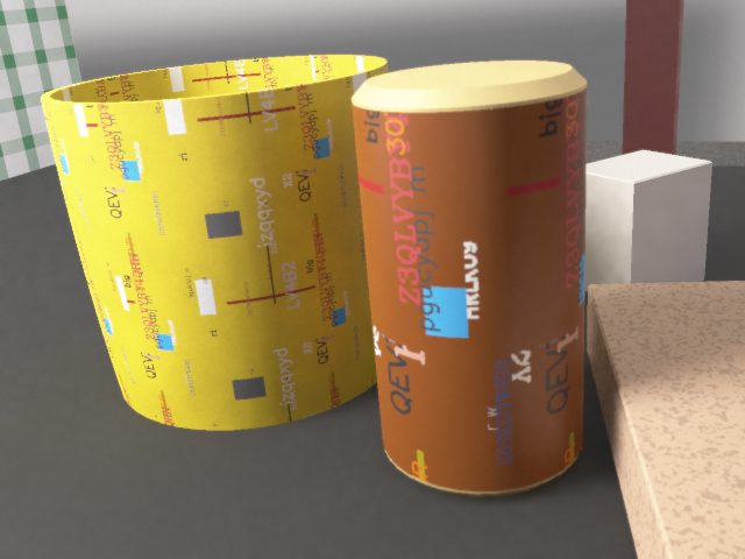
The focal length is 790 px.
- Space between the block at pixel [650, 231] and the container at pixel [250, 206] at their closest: 0.092 m
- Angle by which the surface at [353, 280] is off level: 87 degrees
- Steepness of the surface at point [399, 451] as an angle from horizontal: 90 degrees
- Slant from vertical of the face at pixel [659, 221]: 0 degrees
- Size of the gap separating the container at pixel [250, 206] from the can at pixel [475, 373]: 0.020 m
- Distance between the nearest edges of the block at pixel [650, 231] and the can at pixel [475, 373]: 0.095 m
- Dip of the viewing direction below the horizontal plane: 21 degrees
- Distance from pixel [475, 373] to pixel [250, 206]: 0.092 m
